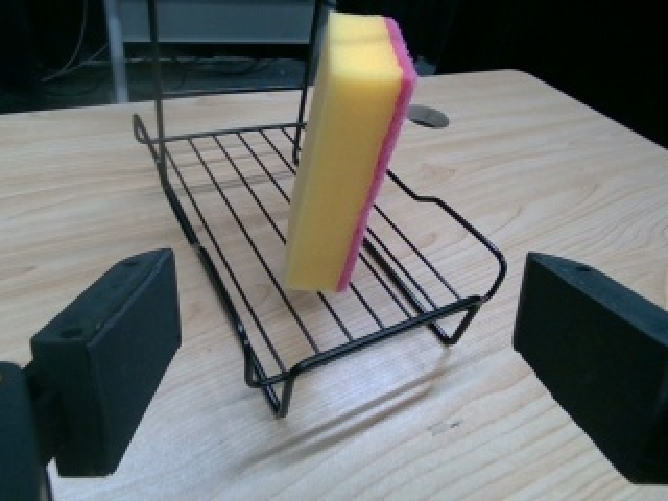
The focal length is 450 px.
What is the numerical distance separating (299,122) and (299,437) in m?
0.228

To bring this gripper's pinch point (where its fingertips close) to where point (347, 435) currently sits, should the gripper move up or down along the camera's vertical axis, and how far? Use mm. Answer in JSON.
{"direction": "down", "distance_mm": 79}

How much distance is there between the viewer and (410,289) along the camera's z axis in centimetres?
28.7

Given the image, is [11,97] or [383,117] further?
[11,97]

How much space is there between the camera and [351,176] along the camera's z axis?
17.7 cm

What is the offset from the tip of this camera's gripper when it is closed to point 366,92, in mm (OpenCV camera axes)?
(9, -61, 43)

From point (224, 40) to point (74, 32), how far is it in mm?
517

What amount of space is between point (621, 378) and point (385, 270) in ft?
0.725

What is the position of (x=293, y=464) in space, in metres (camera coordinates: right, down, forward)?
(-0.018, 0.093, 0.195)

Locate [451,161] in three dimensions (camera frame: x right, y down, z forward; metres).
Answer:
(0.105, -0.080, 0.416)

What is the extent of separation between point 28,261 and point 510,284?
29.6cm

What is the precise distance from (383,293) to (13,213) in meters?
0.232

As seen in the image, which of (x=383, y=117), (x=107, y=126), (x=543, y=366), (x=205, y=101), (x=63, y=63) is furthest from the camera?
(x=63, y=63)

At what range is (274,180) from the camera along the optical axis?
1.106ft

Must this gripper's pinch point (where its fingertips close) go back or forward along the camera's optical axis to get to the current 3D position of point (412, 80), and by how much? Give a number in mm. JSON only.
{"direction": "forward", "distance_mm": 41}

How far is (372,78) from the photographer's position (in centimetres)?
15.4

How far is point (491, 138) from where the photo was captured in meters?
0.466

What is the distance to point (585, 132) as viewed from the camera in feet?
1.727

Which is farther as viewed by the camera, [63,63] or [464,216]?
[63,63]

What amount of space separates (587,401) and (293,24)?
168.6 cm

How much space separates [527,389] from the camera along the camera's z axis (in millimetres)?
250

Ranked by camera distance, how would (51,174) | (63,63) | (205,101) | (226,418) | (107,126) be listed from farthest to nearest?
(63,63), (205,101), (107,126), (51,174), (226,418)

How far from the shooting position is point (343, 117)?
16.2cm

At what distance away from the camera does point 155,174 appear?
12.48 inches

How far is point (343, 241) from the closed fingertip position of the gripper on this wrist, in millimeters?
87

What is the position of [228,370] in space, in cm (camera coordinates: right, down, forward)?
(-5.2, 5.9, 22.0)

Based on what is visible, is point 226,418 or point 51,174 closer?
point 226,418
